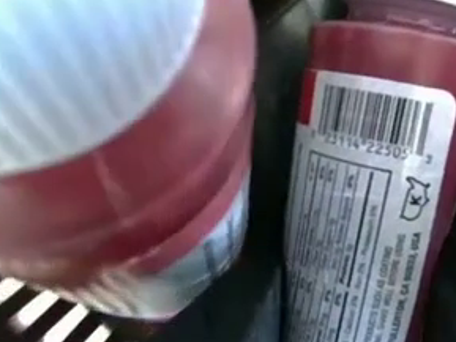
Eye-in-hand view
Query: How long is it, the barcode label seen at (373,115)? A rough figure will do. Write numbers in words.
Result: Seventeen millimetres
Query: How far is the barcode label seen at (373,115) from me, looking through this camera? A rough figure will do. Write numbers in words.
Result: Seventy-seven millimetres
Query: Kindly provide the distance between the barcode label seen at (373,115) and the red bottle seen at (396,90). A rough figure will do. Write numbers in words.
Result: Five millimetres
